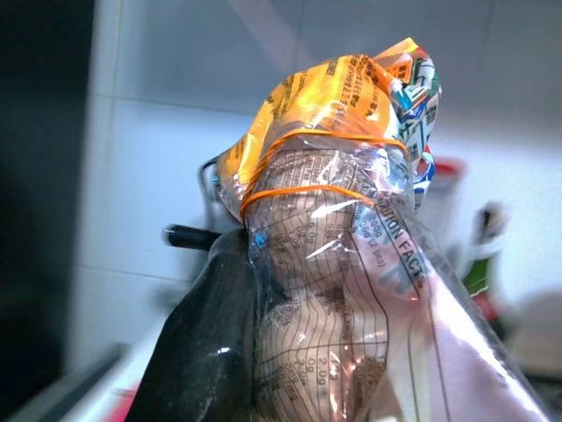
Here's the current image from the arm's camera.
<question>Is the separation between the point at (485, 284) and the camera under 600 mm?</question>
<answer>Yes</answer>
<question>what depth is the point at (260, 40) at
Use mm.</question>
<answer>519 mm</answer>
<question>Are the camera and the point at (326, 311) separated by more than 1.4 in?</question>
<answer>Yes</answer>
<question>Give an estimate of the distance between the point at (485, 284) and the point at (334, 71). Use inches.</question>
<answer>17.9 in</answer>
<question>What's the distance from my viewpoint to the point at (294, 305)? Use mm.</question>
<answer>66 mm</answer>
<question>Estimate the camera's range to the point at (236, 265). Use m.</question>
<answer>0.069 m</answer>
